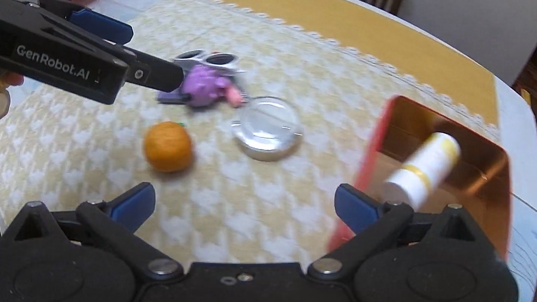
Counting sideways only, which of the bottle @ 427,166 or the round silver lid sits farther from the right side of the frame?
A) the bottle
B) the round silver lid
B
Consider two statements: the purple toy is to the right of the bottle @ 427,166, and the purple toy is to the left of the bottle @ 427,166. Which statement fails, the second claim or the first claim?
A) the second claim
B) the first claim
B
